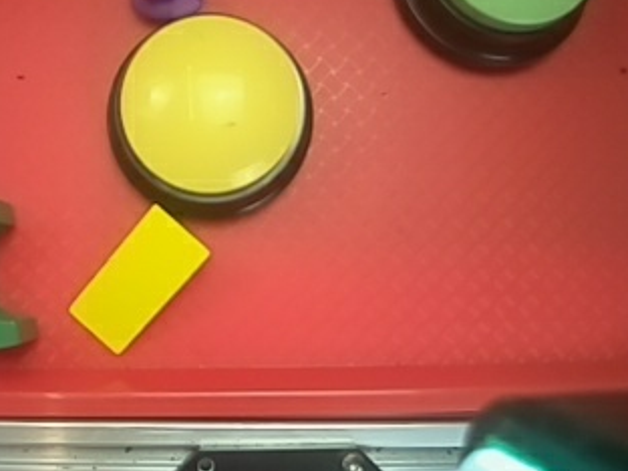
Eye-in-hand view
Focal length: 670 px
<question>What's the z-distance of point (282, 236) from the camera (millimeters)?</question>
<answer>295 millimeters</answer>
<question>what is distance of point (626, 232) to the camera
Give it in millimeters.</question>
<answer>323 millimeters</answer>
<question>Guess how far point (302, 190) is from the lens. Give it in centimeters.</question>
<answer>30 centimeters</answer>
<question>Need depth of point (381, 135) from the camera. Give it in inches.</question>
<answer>12 inches</answer>
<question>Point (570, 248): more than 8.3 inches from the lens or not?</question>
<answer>yes</answer>
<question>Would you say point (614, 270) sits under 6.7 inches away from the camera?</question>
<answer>no</answer>
